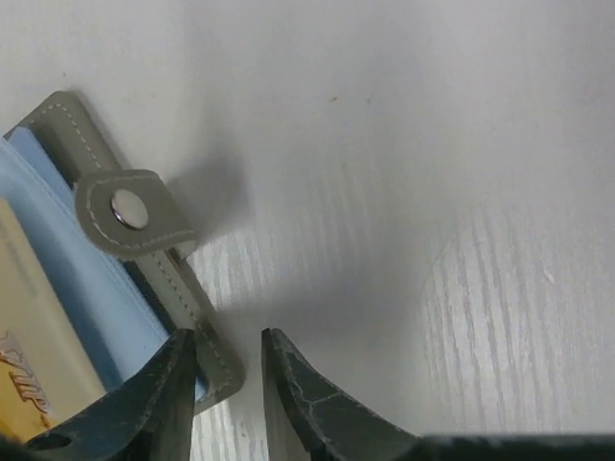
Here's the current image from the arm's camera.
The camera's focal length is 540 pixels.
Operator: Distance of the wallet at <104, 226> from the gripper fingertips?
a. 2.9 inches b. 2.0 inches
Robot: b
